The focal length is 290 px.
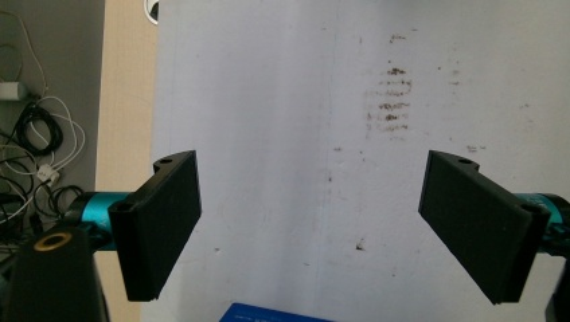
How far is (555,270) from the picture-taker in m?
0.267

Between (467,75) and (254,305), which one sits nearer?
(467,75)

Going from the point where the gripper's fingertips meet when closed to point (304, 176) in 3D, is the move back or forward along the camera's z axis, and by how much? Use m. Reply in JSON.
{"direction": "forward", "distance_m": 0.194}

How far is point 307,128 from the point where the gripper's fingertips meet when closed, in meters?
0.197

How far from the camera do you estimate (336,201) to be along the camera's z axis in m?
0.302

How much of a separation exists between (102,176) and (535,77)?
488 millimetres

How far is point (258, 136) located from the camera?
315 mm

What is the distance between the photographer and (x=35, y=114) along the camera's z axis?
3.759ft

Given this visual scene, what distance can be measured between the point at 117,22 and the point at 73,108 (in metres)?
0.988

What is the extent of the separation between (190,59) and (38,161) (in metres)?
1.225

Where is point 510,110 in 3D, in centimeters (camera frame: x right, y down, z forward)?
(21.0, -4.7, 27.0)

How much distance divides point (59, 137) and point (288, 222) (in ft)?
4.037

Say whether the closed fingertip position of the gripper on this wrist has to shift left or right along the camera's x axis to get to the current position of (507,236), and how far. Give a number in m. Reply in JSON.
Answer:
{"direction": "right", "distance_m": 0.042}

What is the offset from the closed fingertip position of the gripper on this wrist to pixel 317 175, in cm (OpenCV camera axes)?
(2.5, 0.7, 19.2)

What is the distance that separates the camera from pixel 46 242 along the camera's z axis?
0.061 metres

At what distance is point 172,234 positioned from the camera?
8.4 cm

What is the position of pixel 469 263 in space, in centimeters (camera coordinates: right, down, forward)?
(5.2, 2.9, 8.1)

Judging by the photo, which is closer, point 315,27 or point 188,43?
point 315,27

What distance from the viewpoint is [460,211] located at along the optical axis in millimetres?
85

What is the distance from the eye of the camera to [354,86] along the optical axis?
295 mm

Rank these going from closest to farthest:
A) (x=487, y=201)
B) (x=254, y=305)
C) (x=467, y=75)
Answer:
(x=487, y=201)
(x=467, y=75)
(x=254, y=305)

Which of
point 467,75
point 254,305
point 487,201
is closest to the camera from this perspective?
point 487,201

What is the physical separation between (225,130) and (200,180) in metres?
0.063

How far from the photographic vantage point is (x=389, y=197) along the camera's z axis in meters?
0.293

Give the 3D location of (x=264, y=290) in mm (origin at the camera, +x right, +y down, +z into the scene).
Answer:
(-23, 143, 320)

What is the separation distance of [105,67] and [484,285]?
439mm

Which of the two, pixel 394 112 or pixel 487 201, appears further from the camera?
pixel 394 112
